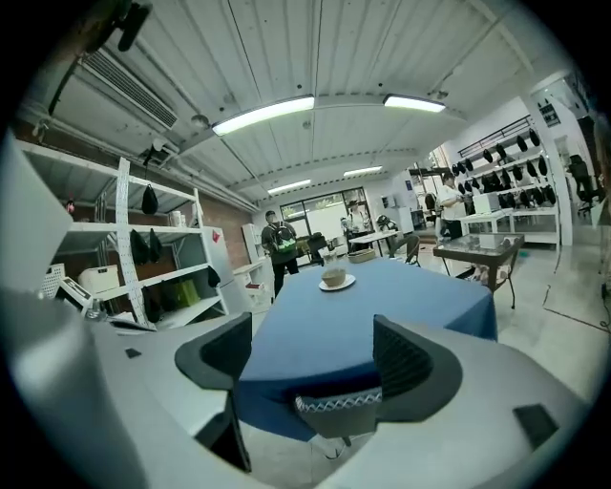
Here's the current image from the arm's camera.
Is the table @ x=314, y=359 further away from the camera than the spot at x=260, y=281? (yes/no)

no

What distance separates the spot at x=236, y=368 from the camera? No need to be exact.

7 cm

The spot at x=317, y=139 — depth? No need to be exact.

254 cm

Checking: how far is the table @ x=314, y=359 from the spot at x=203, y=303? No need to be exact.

174 cm

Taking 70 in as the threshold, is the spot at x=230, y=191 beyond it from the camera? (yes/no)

yes

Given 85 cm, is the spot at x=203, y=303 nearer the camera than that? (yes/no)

no

